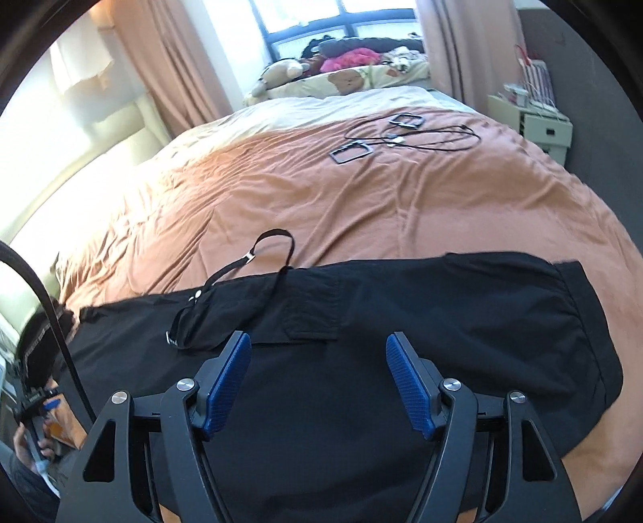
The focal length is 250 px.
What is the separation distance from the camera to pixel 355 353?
0.254 metres

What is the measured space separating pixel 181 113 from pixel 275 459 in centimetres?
195.4

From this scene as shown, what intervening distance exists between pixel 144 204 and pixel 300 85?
115.8 centimetres

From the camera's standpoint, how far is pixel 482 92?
0.910 m

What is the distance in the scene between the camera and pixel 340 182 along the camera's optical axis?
1.624ft

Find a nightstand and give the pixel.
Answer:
(535, 125)

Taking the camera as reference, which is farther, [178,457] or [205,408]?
[205,408]

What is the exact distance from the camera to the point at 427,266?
0.296m

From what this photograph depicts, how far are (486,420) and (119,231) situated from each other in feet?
3.519

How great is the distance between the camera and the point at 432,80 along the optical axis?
1.098 metres

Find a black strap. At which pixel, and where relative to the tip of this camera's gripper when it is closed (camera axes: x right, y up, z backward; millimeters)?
(273, 233), offset (-83, 111, -329)

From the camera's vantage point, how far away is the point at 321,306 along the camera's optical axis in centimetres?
29.9

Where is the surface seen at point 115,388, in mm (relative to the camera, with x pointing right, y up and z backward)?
(-354, -199, -306)

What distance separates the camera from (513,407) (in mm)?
56

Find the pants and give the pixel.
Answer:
[442,322]

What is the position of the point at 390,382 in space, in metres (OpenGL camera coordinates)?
(0.071, -0.106, -0.225)

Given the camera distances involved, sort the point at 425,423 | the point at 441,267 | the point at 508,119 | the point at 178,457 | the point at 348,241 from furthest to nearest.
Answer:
the point at 508,119
the point at 348,241
the point at 441,267
the point at 425,423
the point at 178,457

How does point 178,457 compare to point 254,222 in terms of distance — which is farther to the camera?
point 254,222

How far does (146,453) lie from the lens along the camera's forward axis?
5.4cm

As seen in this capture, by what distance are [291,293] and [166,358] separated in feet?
0.728
